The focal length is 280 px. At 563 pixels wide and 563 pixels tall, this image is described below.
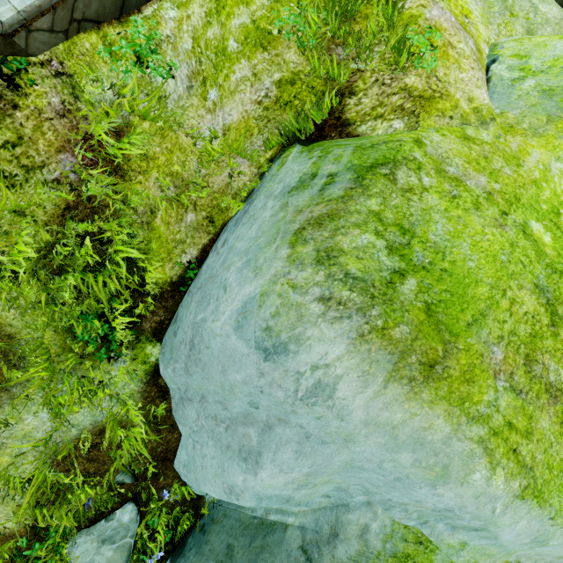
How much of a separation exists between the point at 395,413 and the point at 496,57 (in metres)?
4.23

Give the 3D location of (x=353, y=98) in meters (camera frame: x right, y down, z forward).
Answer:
(0.74, -1.90, 2.92)

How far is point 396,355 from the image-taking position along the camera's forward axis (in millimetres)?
1791

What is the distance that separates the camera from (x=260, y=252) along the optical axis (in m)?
2.09

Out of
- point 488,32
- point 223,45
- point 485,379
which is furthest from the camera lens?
point 488,32

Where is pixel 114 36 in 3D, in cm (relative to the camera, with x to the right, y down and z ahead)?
(-139, -204, 235)

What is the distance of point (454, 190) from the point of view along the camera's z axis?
2.38 m

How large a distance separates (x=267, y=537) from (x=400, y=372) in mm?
2042

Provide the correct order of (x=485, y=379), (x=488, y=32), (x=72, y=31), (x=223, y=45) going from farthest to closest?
(x=488, y=32)
(x=223, y=45)
(x=72, y=31)
(x=485, y=379)

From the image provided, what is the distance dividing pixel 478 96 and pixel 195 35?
9.56ft

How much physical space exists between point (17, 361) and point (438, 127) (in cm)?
438

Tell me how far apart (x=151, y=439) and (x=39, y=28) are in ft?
12.3

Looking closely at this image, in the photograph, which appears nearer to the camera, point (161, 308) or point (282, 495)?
point (282, 495)

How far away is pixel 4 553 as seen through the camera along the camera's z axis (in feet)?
8.32

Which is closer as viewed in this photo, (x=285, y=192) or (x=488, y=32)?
(x=285, y=192)

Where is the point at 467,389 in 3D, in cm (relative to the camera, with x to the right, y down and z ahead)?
(119, 69, 179)

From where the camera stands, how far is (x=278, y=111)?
2914mm

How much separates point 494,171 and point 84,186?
3.64 meters

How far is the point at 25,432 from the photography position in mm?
2629

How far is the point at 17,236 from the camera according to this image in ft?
7.06

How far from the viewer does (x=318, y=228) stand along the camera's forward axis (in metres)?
2.04

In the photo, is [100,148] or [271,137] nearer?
[100,148]

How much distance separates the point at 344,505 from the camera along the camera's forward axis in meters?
2.27
